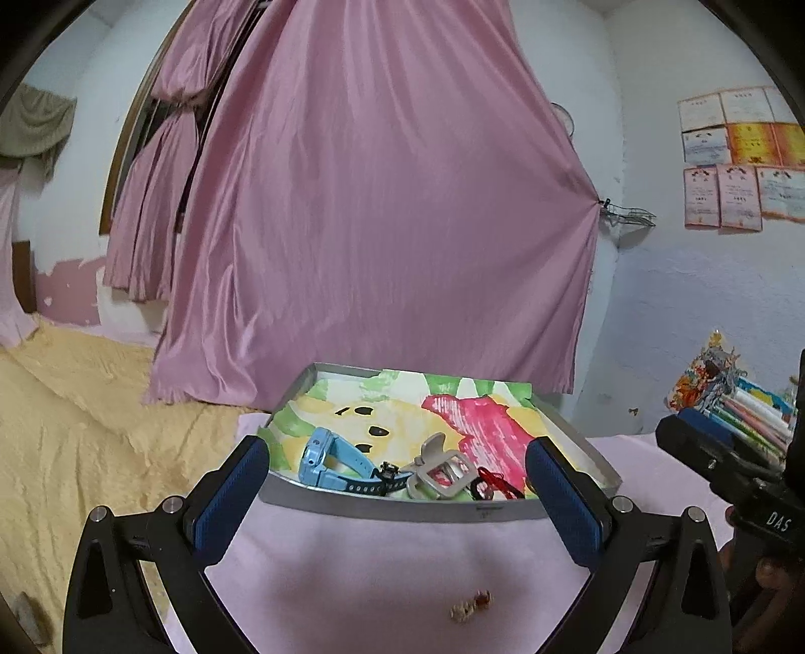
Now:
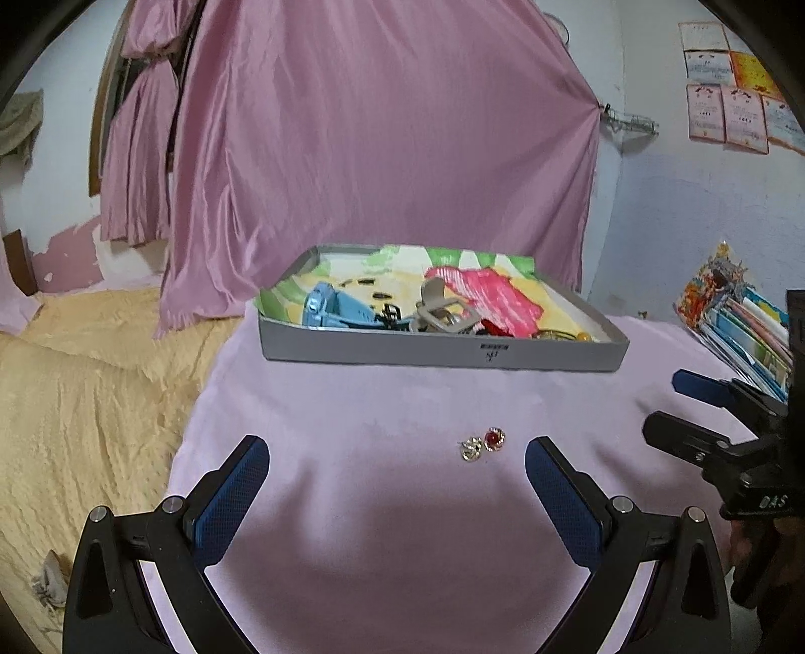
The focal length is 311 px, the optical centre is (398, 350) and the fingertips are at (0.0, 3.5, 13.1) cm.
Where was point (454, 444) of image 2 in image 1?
[444, 605]
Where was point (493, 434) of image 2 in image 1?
[482, 596]
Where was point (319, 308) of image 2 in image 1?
[317, 461]
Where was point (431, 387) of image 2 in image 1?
[425, 544]
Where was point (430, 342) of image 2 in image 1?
[427, 507]
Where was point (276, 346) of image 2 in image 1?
[274, 494]
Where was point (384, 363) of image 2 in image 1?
[379, 519]
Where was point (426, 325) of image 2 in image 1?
[423, 483]
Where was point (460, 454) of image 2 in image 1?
[449, 615]
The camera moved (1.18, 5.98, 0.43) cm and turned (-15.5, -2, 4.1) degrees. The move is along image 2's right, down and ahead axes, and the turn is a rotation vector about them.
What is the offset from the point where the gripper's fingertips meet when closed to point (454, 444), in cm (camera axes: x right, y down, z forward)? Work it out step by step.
In image 1: (444, 605)
Lens distortion: too large to triangulate
Depth by eye: about 18.1 cm
Right of the camera: about 3.4 cm
Down from the camera: about 5.7 cm
Offset = (right, down, depth) - fingertips = (3.4, 5.7, 18.1) - (0.0, 3.5, 13.1) = (3.4, 2.2, 5.0) cm
Between the fingers? no
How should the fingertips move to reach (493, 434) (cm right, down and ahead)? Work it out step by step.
In image 1: (482, 596)
Lens distortion: too large to triangulate
Depth by eye: about 18.1 cm
Right of the camera: about 5.9 cm
Down from the camera: about 5.2 cm
Offset = (right, down, depth) - fingertips = (5.9, 5.2, 18.1) - (0.0, 3.5, 13.1) = (5.9, 1.7, 5.0) cm
Between the fingers? no
